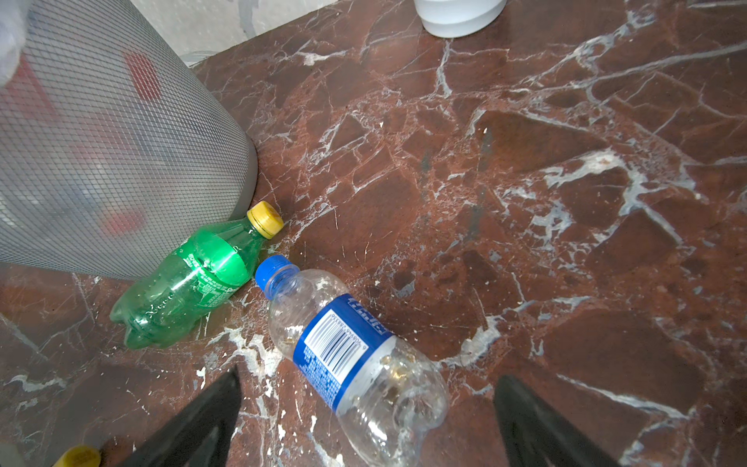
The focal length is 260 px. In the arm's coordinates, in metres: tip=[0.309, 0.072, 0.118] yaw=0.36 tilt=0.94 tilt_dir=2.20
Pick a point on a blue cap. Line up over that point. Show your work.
Blue cap: at (268, 276)
Going straight down, the gripper lands at: (394, 377)
Gap right in the picture ≈ -0.096 m
Gap up in the picture ≈ 0.063 m
Picture right, in the arm's axes = (cos(yaw), sin(yaw)) = (cos(0.36), sin(0.36)) = (0.936, 0.352)
Picture up, in the arm's axes = (-sin(yaw), cos(yaw)) = (-0.352, 0.936)
Move = gap right × picture right + gap up × picture up = -0.096 × (0.936, 0.352) + 0.063 × (-0.352, 0.936) = (-0.112, 0.025) m
Goal = tip + move = (0.309, 0.072) + (-0.112, 0.025) = (0.197, 0.097) m
Distance to move = √((-0.112)² + 0.025²) = 0.115 m
Lined up already (within 0.02 m)? 0.115 ≥ 0.02, so no
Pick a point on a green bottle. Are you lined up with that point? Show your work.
Green bottle: at (211, 265)
Going straight down, the gripper lands at: (394, 377)
Gap right in the picture ≈ -0.150 m
Gap up in the picture ≈ 0.076 m
Picture right, in the arm's axes = (cos(yaw), sin(yaw)) = (cos(0.36), sin(0.36)) = (0.936, 0.352)
Picture up, in the arm's axes = (-sin(yaw), cos(yaw)) = (-0.352, 0.936)
Move = gap right × picture right + gap up × picture up = -0.150 × (0.936, 0.352) + 0.076 × (-0.352, 0.936) = (-0.167, 0.018) m
Goal = tip + move = (0.309, 0.072) + (-0.167, 0.018) = (0.142, 0.090) m
Distance to move = √((-0.167)² + 0.018²) = 0.168 m
Lined up (within 0.02 m)? 0.168 ≥ 0.02, so no
